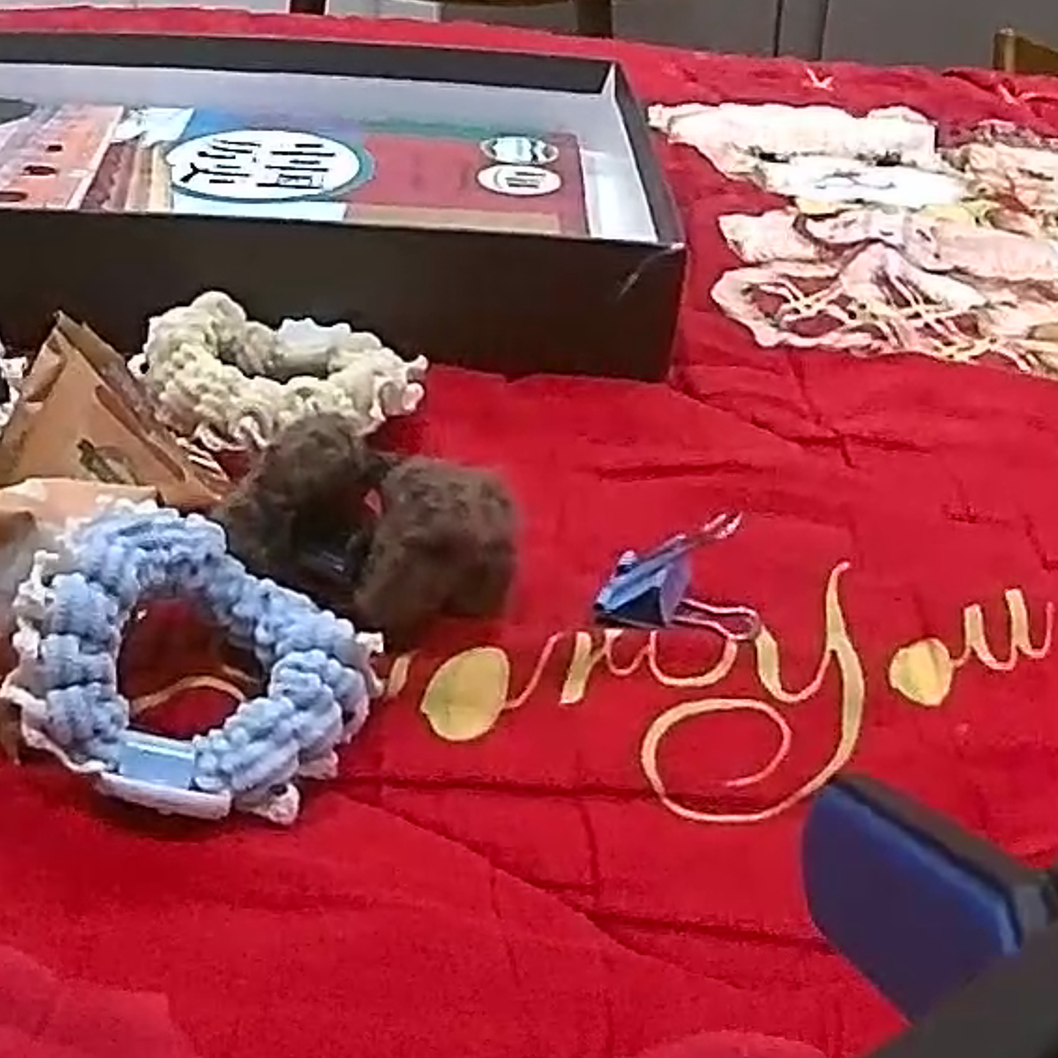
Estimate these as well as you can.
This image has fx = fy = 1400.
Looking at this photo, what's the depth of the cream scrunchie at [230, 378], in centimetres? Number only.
33.1
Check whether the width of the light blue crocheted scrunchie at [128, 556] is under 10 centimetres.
Yes
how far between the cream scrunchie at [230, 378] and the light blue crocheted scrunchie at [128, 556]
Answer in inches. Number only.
3.7
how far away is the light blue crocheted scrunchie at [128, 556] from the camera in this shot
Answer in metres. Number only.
0.243
